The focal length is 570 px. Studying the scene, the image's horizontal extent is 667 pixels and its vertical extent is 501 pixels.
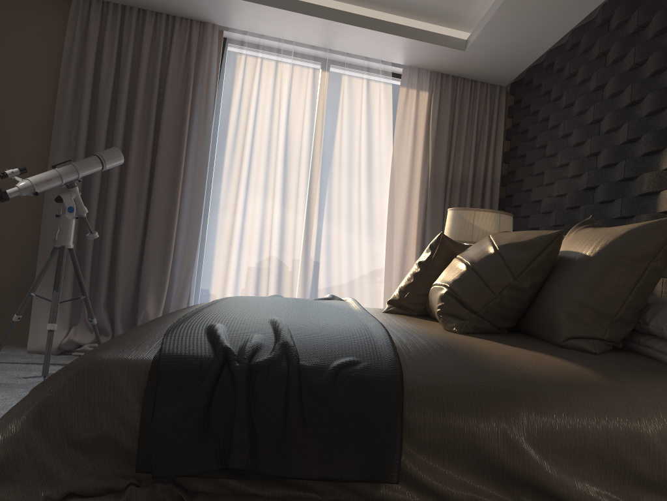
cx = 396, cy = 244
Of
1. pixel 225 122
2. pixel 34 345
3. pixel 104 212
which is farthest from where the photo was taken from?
pixel 225 122

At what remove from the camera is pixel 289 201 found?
14.7 ft

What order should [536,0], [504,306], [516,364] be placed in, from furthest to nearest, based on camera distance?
1. [536,0]
2. [504,306]
3. [516,364]

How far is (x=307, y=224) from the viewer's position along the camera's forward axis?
15.0 feet

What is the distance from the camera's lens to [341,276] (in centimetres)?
467

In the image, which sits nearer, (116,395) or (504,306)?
(116,395)

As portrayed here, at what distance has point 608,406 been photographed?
1425 mm

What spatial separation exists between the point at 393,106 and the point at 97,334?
19051 millimetres

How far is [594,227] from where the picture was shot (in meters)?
2.08

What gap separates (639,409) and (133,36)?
415cm

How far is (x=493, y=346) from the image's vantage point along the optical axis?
1.72 metres

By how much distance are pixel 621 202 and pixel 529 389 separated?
1.83m

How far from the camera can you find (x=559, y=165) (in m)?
3.79

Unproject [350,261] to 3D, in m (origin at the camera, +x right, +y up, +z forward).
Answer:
(-0.38, -0.13, 4.68)

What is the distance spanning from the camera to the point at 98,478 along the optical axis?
3.90 feet

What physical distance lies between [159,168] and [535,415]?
3546 millimetres

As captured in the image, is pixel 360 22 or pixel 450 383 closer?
pixel 450 383

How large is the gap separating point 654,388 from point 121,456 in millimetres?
1305

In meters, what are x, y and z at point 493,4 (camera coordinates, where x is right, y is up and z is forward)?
(0.63, 1.55, 3.71)

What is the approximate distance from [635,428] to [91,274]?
12.5 ft

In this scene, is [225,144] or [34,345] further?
[225,144]

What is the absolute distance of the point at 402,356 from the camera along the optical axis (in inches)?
59.4

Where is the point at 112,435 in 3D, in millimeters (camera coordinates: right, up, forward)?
(-599, -401, 1207)
